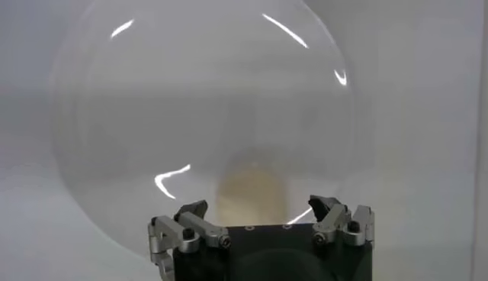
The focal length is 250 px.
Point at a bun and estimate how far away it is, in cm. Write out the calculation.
Pixel: (252, 191)
Opposite edges: (216, 196), (285, 193)
Size in the image = √((285 - 216)² + (196 - 193)²) = 69 px
Physical size ≈ 7.9 cm
Depth = focal length · physical size / size in the image = 250 · 7.9 / 69 = 28.6 cm
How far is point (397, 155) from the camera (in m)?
0.317
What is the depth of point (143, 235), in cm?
26.9
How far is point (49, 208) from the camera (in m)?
0.255
